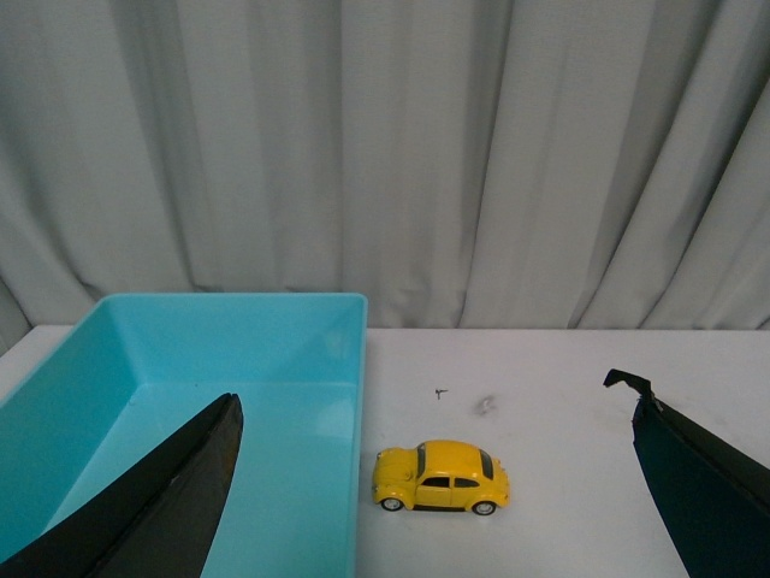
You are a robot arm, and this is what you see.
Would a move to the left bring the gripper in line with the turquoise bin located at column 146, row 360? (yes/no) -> yes
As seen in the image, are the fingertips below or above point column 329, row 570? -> above
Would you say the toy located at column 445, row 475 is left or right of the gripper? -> right
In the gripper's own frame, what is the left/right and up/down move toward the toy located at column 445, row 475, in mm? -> 36 millimetres to the right / 220 millimetres down
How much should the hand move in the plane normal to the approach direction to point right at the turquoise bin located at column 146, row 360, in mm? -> 244 millimetres to the left / 222 millimetres down
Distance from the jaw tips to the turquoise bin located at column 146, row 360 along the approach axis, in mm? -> 300 millimetres
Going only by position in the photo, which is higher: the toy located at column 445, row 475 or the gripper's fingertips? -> the gripper's fingertips
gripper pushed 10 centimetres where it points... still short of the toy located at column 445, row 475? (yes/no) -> yes
